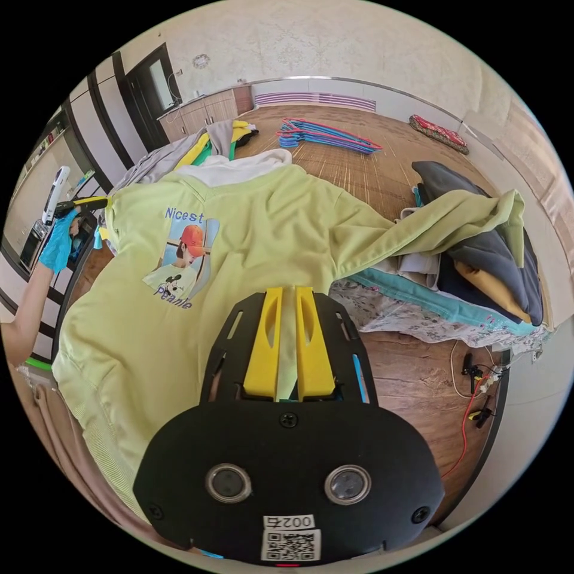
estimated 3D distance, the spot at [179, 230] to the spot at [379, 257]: 373 mm
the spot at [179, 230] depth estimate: 298 mm
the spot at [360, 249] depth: 215 mm
